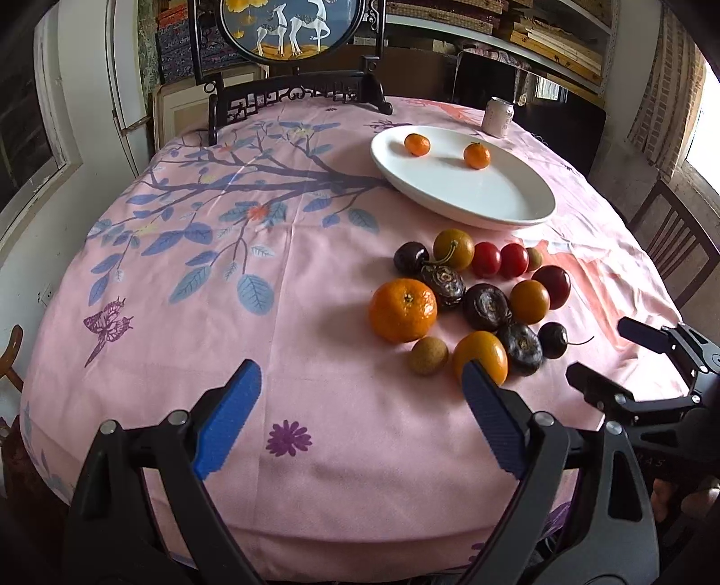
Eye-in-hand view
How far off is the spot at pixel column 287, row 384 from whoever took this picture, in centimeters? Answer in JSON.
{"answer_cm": 16.2}
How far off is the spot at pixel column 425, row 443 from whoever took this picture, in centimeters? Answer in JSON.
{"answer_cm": 14.1}
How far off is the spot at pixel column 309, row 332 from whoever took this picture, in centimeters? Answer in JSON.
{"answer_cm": 18.8}
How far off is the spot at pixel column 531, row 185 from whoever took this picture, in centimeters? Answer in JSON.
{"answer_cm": 32.6}
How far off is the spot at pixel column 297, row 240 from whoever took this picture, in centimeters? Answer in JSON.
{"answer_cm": 24.5}
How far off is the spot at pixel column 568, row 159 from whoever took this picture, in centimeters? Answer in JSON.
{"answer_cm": 121.3}
